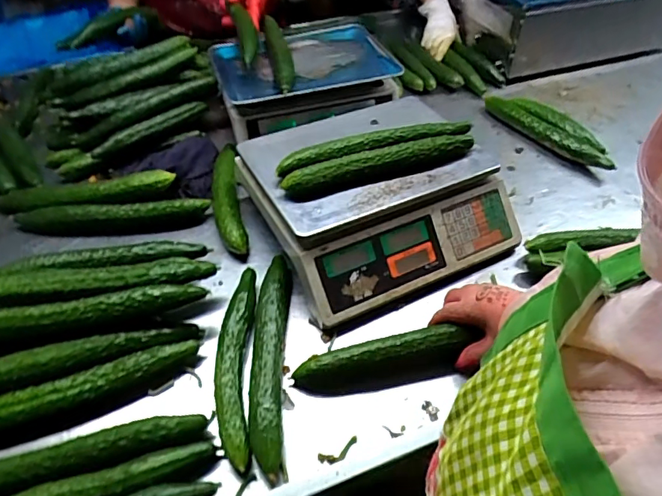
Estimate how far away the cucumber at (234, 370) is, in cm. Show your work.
Opposite edges: (245, 269), (239, 474)
Real size ≈ 24.2 cm
Size in pixels = √((245 − 239)² + (474 − 269)²) = 205 px
Focal length ≈ 480 px
Distance = focal length × real size ÷ size in pixels = 480 × 24.2 ÷ 205 = 56.7 cm
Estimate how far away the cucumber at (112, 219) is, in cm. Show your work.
Opposite edges: (16, 224), (204, 214)
Real size ≈ 28.2 cm
Size in pixels = √((204 − 16)² + (224 − 214)²) = 188 px
Distance = focal length × real size ÷ size in pixels = 480 × 28.2 ÷ 188 = 72.0 cm
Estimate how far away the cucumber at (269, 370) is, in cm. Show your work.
Opposite edges: (277, 255), (271, 486)
Real size ≈ 27.4 cm
Size in pixels = √((277 − 271)² + (486 − 255)²) = 231 px
Distance = focal length × real size ÷ size in pixels = 480 × 27.4 ÷ 231 = 56.9 cm
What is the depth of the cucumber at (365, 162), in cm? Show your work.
Opposite edges: (280, 186), (474, 142)
Real size ≈ 27.0 cm
Size in pixels = √((474 − 280)² + (186 − 142)²) = 199 px
Distance = focal length × real size ÷ size in pixels = 480 × 27.0 ÷ 199 = 65.1 cm
